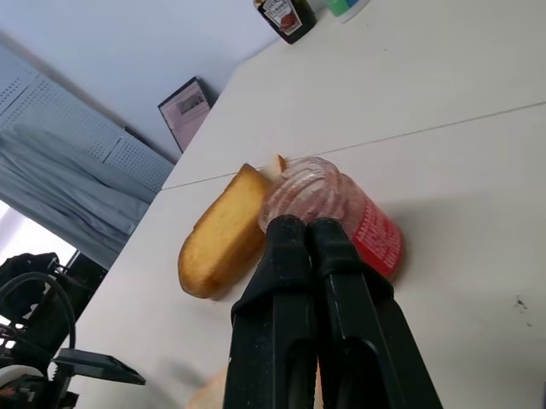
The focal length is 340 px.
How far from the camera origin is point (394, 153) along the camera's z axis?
27.6cm

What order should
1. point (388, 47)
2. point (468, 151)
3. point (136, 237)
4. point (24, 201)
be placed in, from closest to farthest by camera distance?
point (468, 151) < point (388, 47) < point (136, 237) < point (24, 201)

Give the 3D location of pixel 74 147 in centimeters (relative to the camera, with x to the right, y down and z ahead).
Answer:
(-81.3, -24.0, 139.8)

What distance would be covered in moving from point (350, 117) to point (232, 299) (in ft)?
0.734

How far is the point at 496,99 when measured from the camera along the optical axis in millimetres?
234

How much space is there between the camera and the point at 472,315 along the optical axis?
16.8 cm

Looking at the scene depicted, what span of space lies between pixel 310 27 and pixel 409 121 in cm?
42.0

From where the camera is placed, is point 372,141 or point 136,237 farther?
point 136,237

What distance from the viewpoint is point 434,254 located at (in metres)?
0.202

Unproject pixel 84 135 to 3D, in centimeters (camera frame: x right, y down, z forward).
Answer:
(-79.4, -30.2, 143.6)

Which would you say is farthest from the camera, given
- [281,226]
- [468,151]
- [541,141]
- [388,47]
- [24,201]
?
[24,201]

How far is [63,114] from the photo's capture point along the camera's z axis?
139.6 cm

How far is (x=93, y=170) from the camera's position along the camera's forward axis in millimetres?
1416

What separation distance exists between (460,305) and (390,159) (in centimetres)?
13.6

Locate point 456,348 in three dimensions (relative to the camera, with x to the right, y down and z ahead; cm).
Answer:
(9.3, 7.1, 16.5)

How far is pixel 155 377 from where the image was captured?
1.109 feet

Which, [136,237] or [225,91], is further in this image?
[225,91]

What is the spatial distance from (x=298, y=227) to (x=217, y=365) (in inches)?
9.29

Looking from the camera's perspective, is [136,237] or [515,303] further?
[136,237]

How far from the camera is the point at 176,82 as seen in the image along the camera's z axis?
3.564 ft

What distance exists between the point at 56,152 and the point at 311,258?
5.079ft

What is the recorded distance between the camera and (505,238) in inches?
7.01

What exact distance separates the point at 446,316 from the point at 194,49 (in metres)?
0.927
